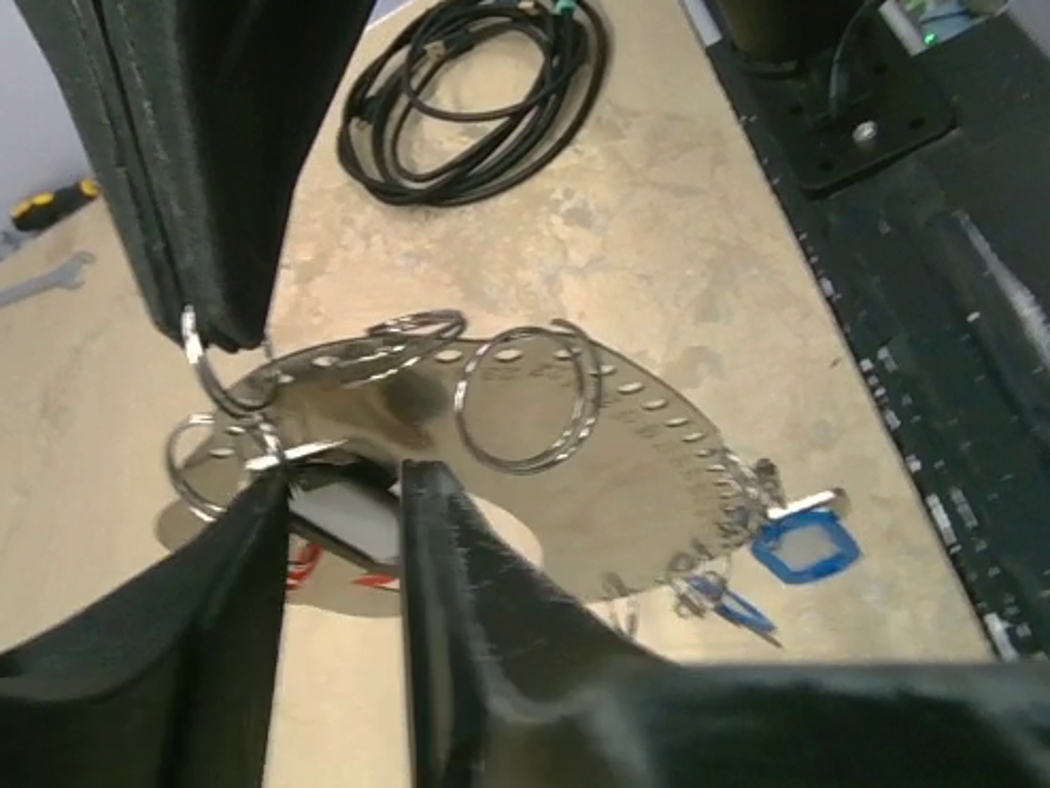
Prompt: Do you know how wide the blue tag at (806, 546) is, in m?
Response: approx. 0.034 meters

